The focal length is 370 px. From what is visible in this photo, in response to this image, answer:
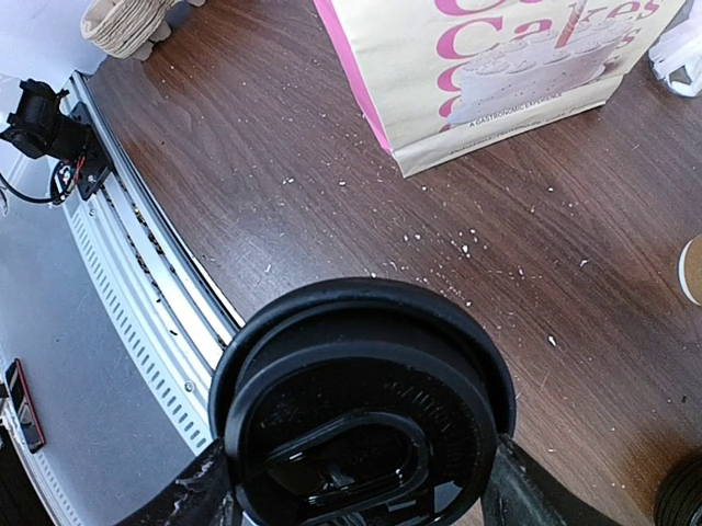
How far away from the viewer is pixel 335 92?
341mm

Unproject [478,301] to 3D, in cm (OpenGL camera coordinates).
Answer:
(9.8, -3.4, -28.5)

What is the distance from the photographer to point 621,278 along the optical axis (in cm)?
25.5

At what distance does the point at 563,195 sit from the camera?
0.907 feet

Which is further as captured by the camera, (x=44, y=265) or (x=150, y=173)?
(x=44, y=265)

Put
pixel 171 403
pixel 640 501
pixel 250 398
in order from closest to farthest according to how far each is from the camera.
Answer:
pixel 250 398, pixel 640 501, pixel 171 403

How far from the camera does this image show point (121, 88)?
0.44 m

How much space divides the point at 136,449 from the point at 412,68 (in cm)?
46.6

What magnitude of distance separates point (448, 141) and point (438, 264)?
0.321 feet

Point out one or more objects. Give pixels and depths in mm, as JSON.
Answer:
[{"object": "black lid", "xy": [361, 422], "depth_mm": 81}]

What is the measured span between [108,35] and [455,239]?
1.589 ft

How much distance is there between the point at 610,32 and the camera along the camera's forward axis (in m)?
0.15

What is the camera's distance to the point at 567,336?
0.26 metres

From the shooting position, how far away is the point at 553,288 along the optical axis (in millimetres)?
270

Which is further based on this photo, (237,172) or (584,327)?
(237,172)

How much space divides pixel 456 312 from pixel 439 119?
0.17 m

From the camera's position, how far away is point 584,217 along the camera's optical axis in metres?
0.27

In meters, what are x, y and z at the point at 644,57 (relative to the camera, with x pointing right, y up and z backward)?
(0.298, 0.209, -0.264)
